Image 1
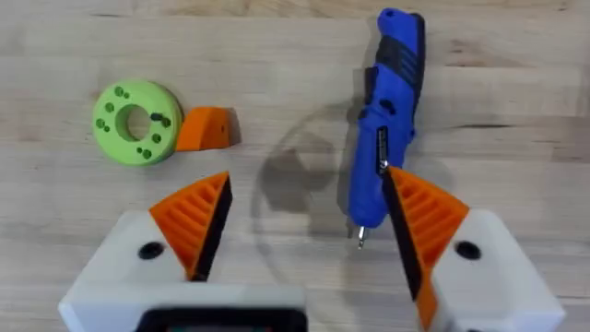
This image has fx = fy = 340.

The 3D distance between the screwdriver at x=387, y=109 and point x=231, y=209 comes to 190 mm.
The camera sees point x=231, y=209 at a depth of 361 mm.
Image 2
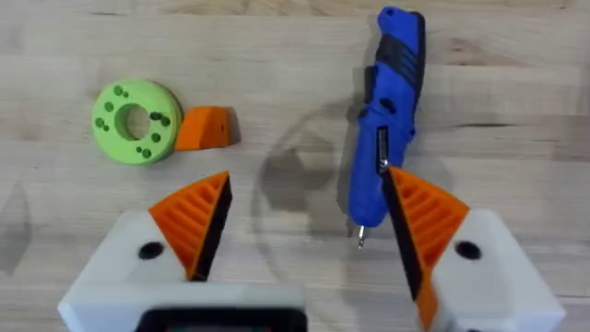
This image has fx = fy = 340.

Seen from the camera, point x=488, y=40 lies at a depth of 332 mm.
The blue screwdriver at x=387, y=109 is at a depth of 305 mm.
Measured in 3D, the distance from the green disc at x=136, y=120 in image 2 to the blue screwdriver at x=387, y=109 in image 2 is 261 mm.
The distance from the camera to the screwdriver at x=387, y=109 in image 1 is 306 mm.
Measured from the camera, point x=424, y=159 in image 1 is 346 mm away.
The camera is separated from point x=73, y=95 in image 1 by 364 mm.
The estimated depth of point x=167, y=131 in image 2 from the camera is 340 mm.
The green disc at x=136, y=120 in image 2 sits 361 mm from the camera.
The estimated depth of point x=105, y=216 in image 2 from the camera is 372 mm.
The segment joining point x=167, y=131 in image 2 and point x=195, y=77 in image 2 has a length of 65 mm.
